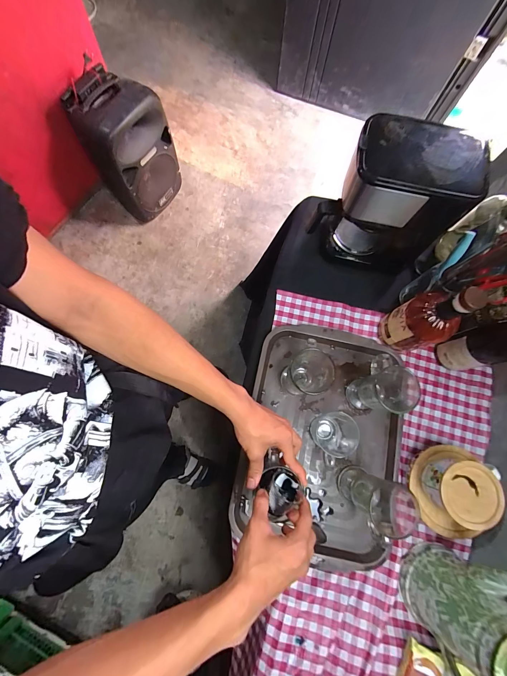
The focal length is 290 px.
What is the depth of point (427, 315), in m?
0.481
